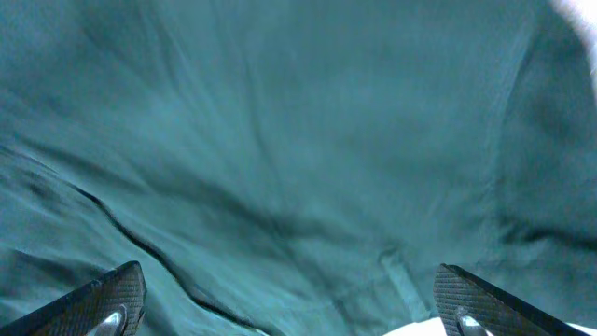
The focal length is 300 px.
**Quick one: depth of the spot at x=236, y=89 (millimeters)? Number only.**
156

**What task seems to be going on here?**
Handling a piece of cloth, perhaps folding it

**Find the distance between the spot located at x=279, y=140 and the camera. (Unit: millimeters) Number only.**
163

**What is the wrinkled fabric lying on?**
The dark green fabric is lying on a white surface.

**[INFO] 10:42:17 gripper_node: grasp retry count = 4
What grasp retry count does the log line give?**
The log line gives a grasp retry count of 4.

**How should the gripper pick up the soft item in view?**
Pinch a fold or edge gently

